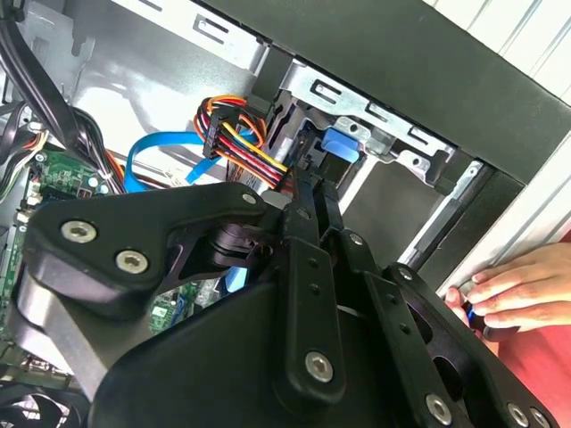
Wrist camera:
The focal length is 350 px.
What's the depth of the spot at pixel column 255, row 392 in this frame in centimetres?
=> 6.4
What's the depth of the spot at pixel column 194, row 275 in this frame in centimetres?
=> 11.2
What's the depth of the spot at pixel column 446, row 316 in this frame in centimetres?
=> 10.8
What's the depth of the spot at pixel column 268, row 93 in this frame in centimetres?
=> 13.4
What's the depth of the spot at pixel column 345, row 285 in this frame in centimetres?
=> 11.0
